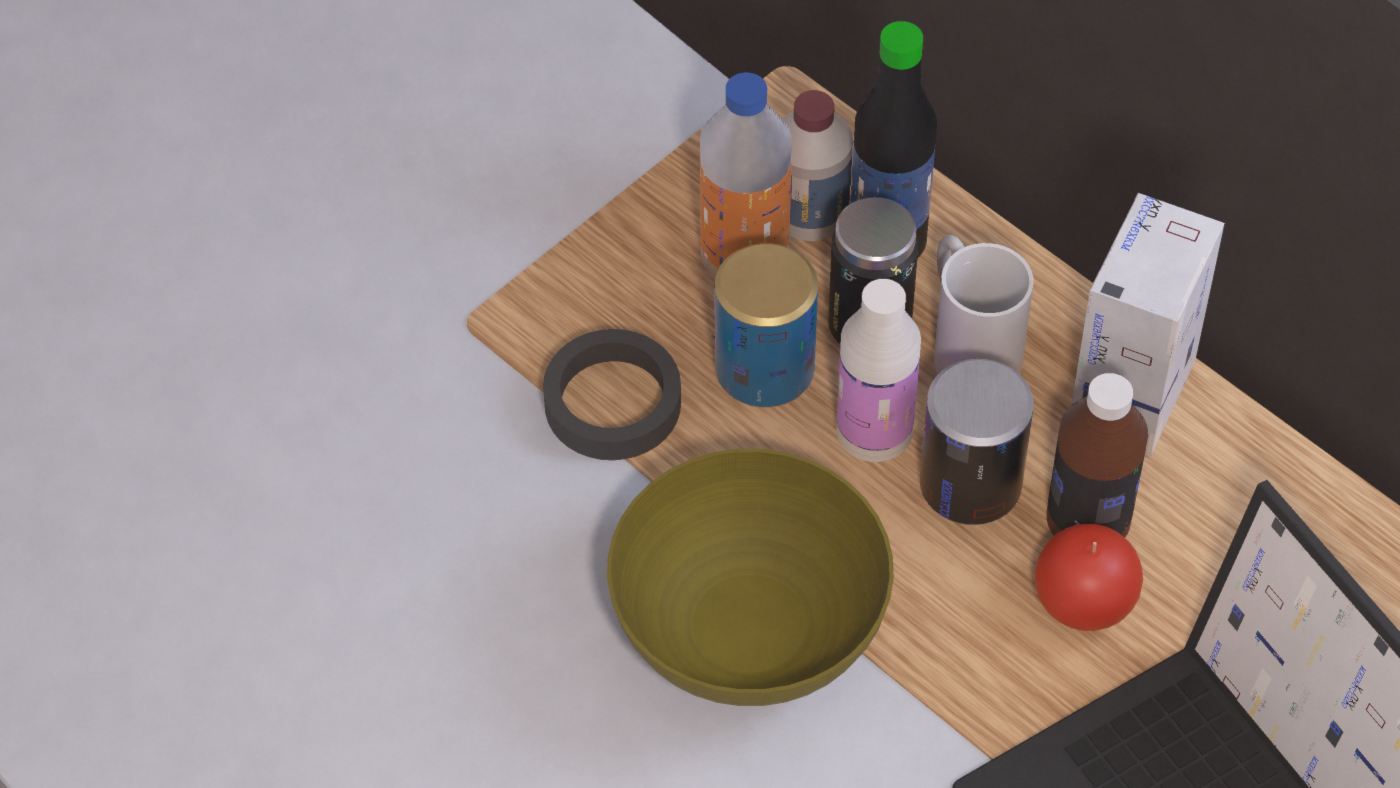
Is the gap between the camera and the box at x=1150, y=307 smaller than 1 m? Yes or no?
No.
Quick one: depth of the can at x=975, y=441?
Its depth is about 2.17 m.
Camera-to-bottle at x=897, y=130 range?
About 2.27 m from the camera.
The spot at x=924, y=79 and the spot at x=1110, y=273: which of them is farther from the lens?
The spot at x=924, y=79 is deeper.
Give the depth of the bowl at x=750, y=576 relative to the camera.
Approximately 2.23 m.
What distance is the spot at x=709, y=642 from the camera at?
Somewhere near 2.20 m.
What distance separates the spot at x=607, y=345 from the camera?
2.33 m or so.
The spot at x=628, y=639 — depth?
Its depth is about 2.14 m.
